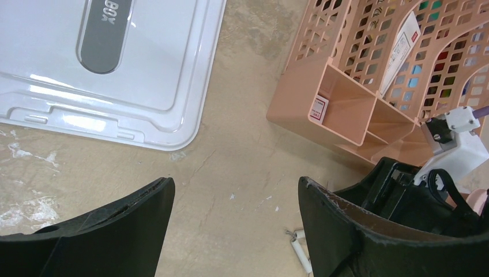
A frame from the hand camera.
If you stood behind the camera looking the way it points, which hand would be on the side of the white lid near <135, 105>: right or left?
A) right
B) left
B) left
After a horizontal flip of this photo, the gripper would be on which side of the white lid near <135, 105>: right or left?
A) right
B) left
B) left
Would lifting the peach divided organizer near <437, 89> straight up in the picture leave it on the left side of the image?
A) yes
B) no
B) no
